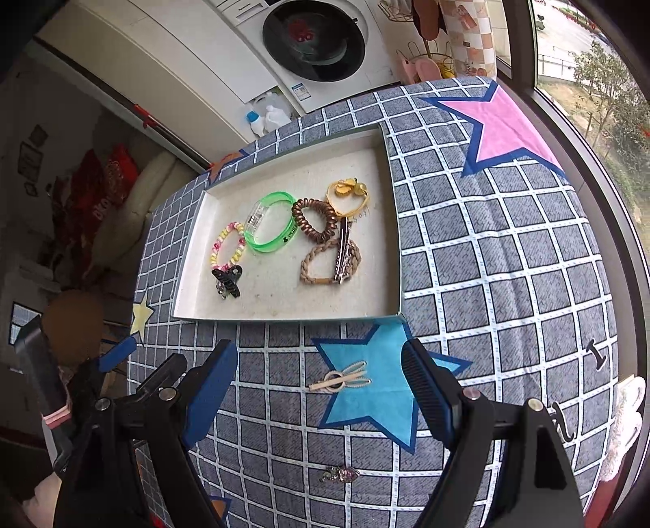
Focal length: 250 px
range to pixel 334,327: 22.5 centimeters
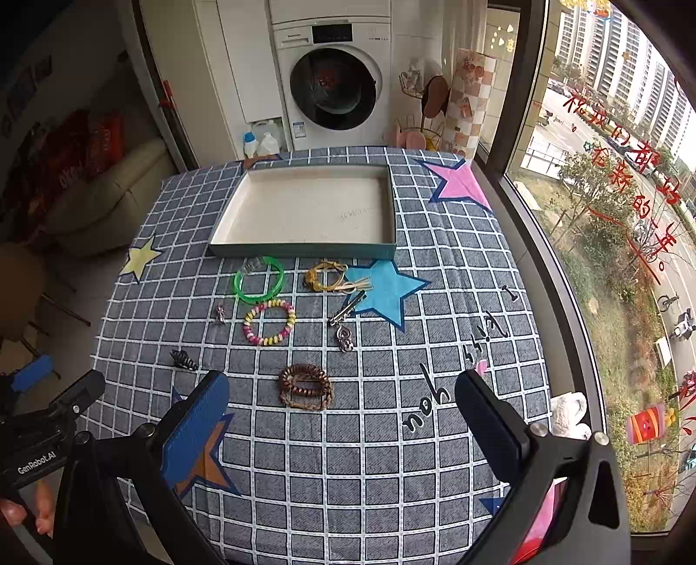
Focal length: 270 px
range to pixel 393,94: 115.9 centimeters
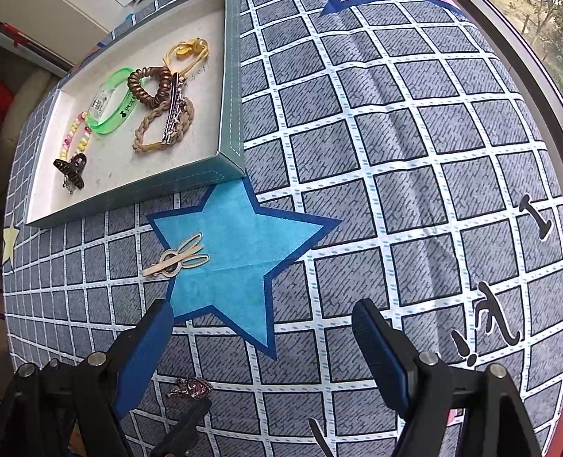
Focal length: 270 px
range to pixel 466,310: 11.9 centimeters
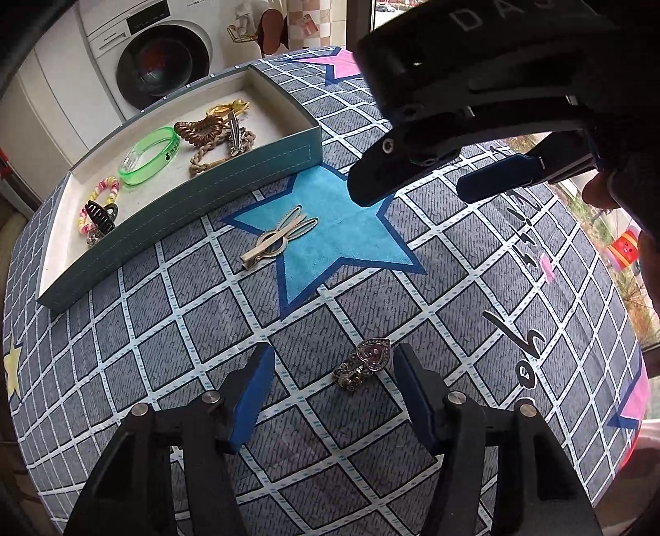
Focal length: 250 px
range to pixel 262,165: 15.8 centimeters
